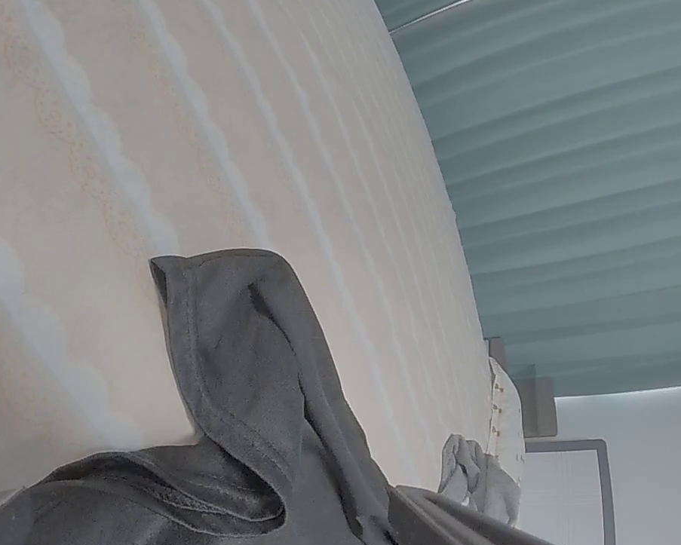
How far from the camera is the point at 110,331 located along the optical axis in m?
0.135

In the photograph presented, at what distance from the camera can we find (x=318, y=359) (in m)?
0.239

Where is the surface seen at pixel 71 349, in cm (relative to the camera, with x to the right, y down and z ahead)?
(-9.6, 2.8, 11.7)

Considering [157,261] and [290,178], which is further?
[290,178]

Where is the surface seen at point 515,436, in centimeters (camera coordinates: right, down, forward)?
(59.8, 51.3, 123.5)

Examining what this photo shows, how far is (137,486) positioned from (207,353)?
0.072 m

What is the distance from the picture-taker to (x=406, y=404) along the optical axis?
1.510 ft

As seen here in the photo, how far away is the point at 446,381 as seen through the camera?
0.695m

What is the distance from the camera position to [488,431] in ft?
3.971

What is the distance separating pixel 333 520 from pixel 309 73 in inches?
15.98

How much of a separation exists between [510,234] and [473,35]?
2.415ft

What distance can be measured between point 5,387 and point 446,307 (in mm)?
776

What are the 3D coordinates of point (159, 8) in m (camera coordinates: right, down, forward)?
(-0.098, -0.166, 0.197)

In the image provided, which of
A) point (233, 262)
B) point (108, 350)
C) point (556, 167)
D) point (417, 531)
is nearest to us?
point (417, 531)

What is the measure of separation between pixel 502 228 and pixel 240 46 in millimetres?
1483

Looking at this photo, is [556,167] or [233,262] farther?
[556,167]

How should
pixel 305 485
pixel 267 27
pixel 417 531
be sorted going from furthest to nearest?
pixel 267 27 > pixel 305 485 > pixel 417 531

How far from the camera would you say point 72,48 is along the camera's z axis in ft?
0.450

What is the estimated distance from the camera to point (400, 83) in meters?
0.955

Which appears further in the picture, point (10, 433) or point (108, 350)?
point (108, 350)

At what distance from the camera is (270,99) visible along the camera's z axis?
0.295 metres

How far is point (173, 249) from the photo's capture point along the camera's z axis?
17.4 cm

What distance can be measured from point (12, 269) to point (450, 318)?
0.798 m
